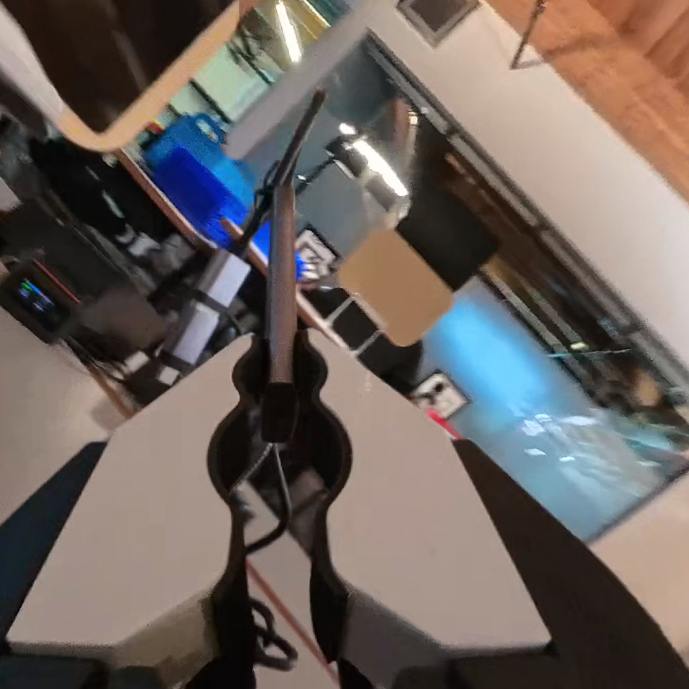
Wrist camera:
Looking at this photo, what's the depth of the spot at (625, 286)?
about 391.7 centimetres
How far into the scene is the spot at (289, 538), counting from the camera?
about 68.0 centimetres
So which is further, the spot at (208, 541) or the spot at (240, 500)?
the spot at (240, 500)
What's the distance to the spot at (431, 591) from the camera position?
about 7.0 centimetres
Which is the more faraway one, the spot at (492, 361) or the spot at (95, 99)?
the spot at (492, 361)
